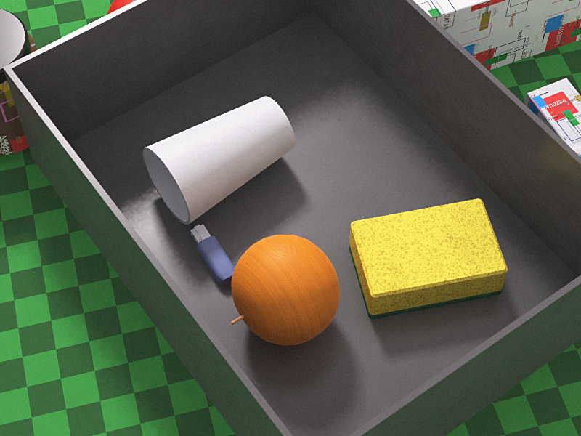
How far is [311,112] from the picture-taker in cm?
100.4

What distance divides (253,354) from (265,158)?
16.1 centimetres

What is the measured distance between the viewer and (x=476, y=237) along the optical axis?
0.887m

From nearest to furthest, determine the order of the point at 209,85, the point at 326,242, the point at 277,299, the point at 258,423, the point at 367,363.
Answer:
the point at 258,423, the point at 277,299, the point at 367,363, the point at 326,242, the point at 209,85

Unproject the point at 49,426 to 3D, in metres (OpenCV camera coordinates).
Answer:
(-0.178, 0.154, 0.846)

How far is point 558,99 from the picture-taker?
89.8 centimetres

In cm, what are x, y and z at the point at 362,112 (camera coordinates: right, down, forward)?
(6.3, -9.2, 100.3)

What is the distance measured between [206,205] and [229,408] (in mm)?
177

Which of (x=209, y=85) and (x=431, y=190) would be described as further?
(x=209, y=85)

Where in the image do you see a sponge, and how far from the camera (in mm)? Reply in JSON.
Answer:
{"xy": [426, 258], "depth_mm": 877}

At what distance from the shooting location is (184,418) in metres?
0.849

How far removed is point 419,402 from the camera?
2.428 ft

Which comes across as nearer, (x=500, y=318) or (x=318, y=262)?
(x=318, y=262)

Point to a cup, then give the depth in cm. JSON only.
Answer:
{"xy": [217, 157], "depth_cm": 90.1}

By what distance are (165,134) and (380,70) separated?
19.9cm

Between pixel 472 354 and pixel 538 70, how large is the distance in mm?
379

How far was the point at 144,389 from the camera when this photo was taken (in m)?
0.862

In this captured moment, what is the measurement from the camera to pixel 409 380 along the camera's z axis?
0.862 metres

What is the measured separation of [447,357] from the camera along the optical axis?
87.2 cm
